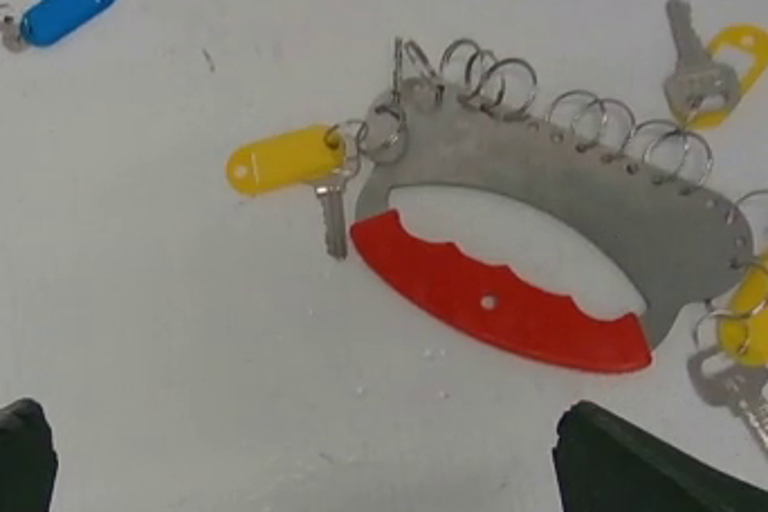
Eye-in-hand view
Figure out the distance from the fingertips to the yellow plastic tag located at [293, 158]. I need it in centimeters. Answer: 21.2
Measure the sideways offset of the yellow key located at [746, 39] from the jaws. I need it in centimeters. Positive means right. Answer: 16.7
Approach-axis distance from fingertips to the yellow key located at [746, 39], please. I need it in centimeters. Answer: 21.2
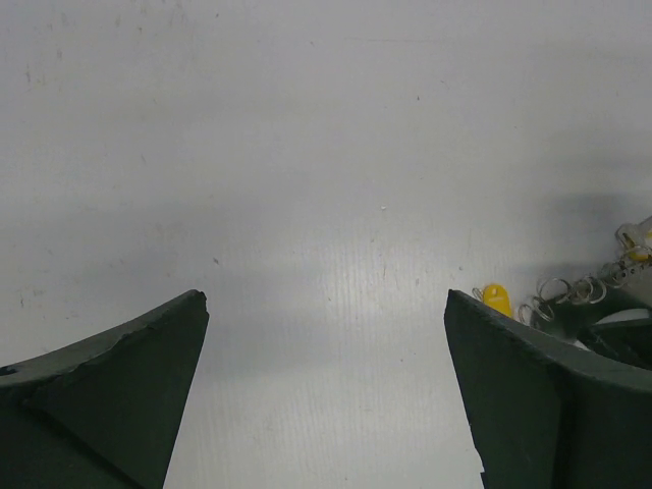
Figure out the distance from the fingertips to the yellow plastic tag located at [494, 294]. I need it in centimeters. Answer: 22.8
